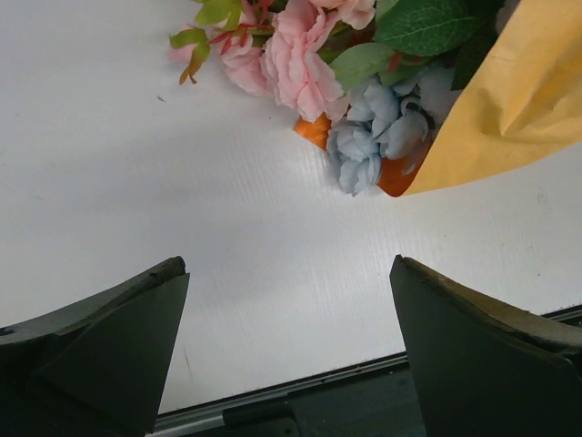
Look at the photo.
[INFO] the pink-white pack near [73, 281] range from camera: no pink-white pack in this image
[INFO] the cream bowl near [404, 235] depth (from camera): not in this picture
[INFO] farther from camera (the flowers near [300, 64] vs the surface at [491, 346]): the flowers near [300, 64]
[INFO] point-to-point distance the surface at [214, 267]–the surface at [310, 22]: 20.3 centimeters
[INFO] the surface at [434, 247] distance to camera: 31.9 centimeters
